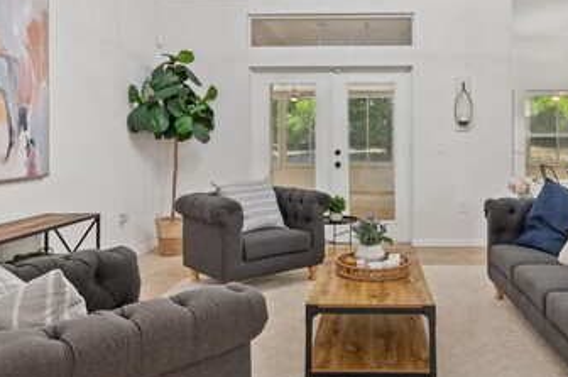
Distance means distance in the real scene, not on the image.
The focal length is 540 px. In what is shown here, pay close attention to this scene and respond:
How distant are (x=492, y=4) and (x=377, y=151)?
2.12 m

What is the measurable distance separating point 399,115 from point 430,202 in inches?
41.4

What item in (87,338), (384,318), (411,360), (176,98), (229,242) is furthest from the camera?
(176,98)

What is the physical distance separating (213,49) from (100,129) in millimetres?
1759

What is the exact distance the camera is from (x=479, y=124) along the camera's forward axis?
5.82 meters

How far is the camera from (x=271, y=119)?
20.7 ft

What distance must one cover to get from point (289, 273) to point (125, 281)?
2.54 m

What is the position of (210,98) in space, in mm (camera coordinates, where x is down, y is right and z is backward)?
(-954, -754, -5693)

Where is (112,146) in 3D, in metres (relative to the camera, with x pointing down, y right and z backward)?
(-0.42, -1.61, -5.30)

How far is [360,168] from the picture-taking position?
6.24 meters

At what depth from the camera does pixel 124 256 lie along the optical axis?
2.62 meters

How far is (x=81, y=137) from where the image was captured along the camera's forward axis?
15.7 feet

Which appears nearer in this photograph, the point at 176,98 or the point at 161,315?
the point at 161,315

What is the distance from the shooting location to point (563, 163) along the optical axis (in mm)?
8901

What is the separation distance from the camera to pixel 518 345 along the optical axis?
310 centimetres

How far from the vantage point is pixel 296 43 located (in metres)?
6.13

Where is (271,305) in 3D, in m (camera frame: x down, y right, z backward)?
(0.84, -0.07, -4.07)

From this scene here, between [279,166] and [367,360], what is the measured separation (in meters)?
3.87

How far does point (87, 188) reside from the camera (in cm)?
489

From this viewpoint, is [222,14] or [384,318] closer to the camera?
[384,318]

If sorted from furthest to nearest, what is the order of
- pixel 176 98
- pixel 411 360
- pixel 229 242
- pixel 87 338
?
pixel 176 98 → pixel 229 242 → pixel 411 360 → pixel 87 338

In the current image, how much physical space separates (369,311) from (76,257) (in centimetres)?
133

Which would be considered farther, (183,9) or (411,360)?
(183,9)
